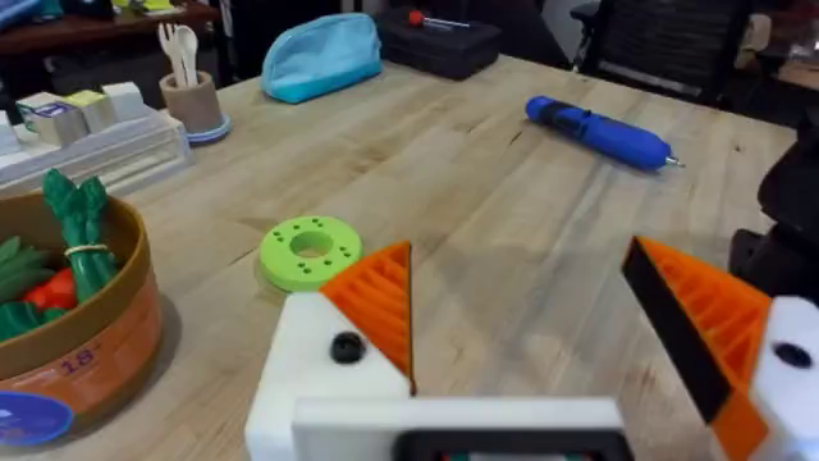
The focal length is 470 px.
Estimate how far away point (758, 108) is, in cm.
152.6
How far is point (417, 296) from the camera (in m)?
0.395
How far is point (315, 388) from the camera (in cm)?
11.9
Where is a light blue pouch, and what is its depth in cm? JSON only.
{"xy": [323, 56], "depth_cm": 69.8}
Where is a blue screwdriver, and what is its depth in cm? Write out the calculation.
Position in the image: (618, 140)
Opposite edges: (527, 103), (684, 166)
Apparent span = √((684 - 527)² + (166 - 103)²) = 169 px
Real span ≈ 22.4 cm
Depth = focal length · real span / apparent span = 470 · 22.4 / 169 = 62.3 cm
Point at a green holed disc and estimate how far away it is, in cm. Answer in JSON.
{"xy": [311, 245], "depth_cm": 42.5}
